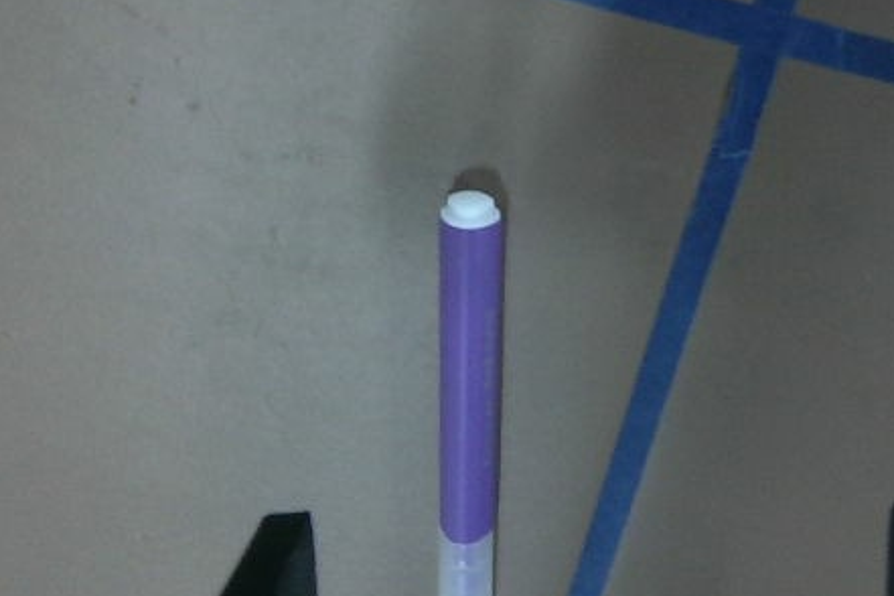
Straight-line range from the fingertips to the purple pen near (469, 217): 3.7 inches.
